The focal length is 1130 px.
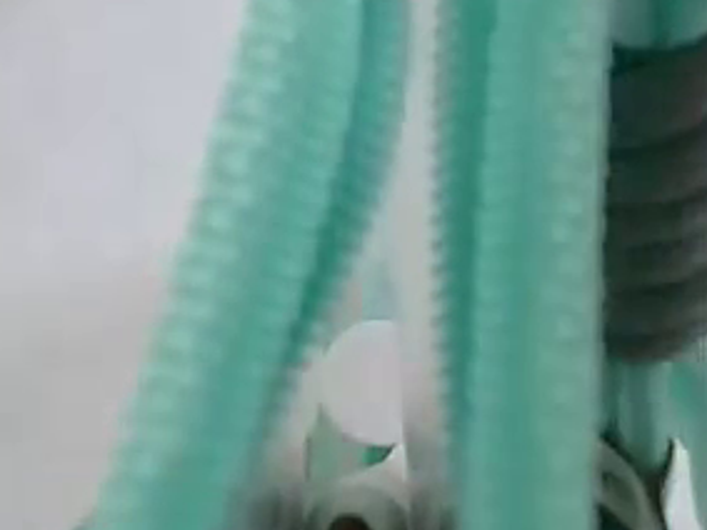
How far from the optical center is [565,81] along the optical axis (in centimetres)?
11.7

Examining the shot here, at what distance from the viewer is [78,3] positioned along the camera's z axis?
375 millimetres

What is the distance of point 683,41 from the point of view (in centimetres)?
13.1

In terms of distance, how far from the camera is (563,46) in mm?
117

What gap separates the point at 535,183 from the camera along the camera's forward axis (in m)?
0.118

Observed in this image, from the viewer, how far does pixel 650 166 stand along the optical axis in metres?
0.141

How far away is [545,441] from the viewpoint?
0.391ft

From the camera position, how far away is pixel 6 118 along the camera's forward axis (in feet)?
1.157

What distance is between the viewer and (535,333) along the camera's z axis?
119 mm
